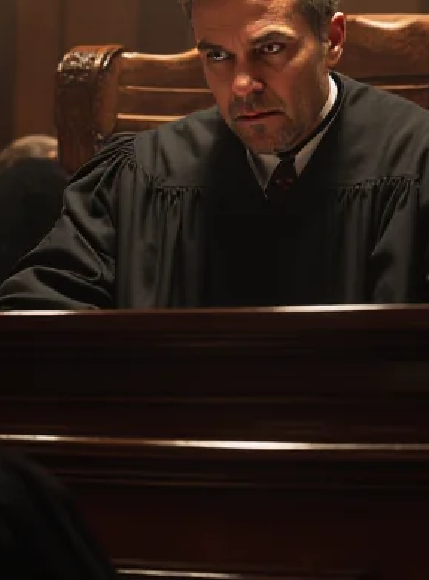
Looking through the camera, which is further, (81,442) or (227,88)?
(227,88)

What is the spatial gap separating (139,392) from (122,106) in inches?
83.0

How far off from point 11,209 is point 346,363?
86.8 inches

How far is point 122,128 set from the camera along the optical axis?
3981mm

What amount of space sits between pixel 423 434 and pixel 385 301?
1.19 m

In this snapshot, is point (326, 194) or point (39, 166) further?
point (39, 166)

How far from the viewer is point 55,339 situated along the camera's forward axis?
80.7 inches

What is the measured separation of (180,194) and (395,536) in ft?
5.52

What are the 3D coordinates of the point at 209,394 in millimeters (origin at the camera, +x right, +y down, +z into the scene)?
(-7, 145, 1973)

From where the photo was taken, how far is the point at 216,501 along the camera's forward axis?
6.37ft

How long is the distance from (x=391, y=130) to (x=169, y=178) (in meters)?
0.55

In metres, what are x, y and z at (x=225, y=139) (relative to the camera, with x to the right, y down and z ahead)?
(0.03, -0.38, 3.50)

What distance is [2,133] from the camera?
8.07 m

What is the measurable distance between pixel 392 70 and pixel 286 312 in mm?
2040

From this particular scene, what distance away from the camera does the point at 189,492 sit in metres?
1.96

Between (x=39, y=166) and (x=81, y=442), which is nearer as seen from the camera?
(x=81, y=442)

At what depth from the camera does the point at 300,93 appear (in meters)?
3.33

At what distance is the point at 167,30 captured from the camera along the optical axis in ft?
26.1

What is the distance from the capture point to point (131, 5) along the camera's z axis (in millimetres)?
8073

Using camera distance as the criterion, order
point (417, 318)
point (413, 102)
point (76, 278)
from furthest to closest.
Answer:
point (413, 102) > point (76, 278) > point (417, 318)

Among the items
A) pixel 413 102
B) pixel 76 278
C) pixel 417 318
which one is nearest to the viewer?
pixel 417 318

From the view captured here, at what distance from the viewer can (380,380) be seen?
6.19ft

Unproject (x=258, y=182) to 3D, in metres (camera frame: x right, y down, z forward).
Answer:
(0.11, -0.26, 3.39)
